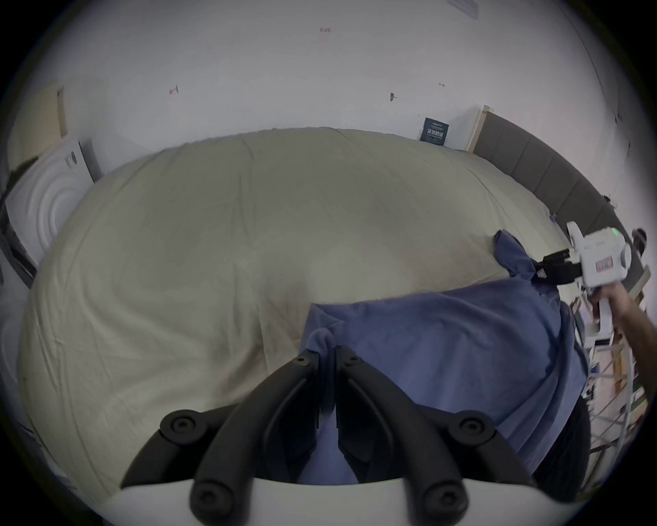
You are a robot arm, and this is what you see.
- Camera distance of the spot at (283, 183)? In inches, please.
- 12.7 inches
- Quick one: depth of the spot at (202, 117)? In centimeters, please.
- 55.5 centimeters
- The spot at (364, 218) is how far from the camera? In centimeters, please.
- 27.6 centimeters
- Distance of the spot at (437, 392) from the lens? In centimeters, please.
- 13.5 centimeters
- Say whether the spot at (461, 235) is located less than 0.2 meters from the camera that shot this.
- No
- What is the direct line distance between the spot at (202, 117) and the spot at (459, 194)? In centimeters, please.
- 98.5 centimeters
